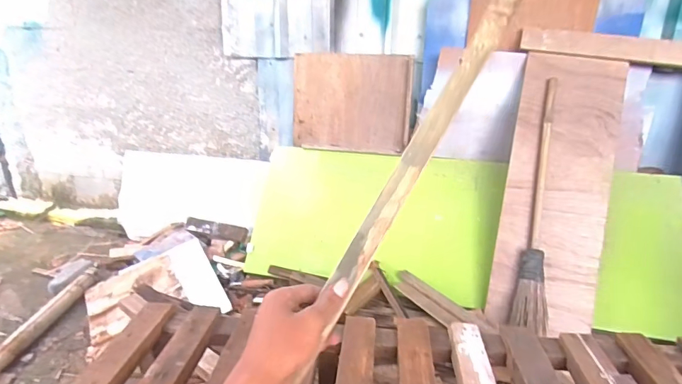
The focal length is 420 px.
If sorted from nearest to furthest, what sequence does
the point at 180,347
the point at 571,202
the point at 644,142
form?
the point at 180,347
the point at 571,202
the point at 644,142

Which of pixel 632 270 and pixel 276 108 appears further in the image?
pixel 276 108

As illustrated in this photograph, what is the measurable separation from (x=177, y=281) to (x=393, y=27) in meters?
1.318

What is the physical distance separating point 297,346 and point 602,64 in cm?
152.1

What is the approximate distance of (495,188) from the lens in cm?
155.0

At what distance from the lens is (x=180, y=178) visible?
7.153 ft

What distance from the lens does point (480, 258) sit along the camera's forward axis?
156.3 cm

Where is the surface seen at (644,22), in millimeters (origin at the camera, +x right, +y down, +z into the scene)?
(1062, -594, 1465)

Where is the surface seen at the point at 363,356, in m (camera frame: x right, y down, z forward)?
(0.039, 0.287, 0.733)

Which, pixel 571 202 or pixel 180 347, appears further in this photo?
pixel 571 202

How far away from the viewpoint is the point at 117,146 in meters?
2.246

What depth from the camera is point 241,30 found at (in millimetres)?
1860

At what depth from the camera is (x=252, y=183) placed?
203.8 cm

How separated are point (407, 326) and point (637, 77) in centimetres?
128.5

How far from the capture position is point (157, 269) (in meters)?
1.702

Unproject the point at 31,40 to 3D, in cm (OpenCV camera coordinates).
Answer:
(-163.9, -80.0, 221.4)

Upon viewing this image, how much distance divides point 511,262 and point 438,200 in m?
0.384

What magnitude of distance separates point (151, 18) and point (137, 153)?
678mm

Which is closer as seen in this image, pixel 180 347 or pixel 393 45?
pixel 180 347

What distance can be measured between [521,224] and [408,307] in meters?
0.470

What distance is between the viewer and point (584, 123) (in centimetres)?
139.8

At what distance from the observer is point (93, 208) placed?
7.919ft

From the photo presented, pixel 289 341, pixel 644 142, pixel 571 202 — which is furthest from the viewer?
pixel 644 142
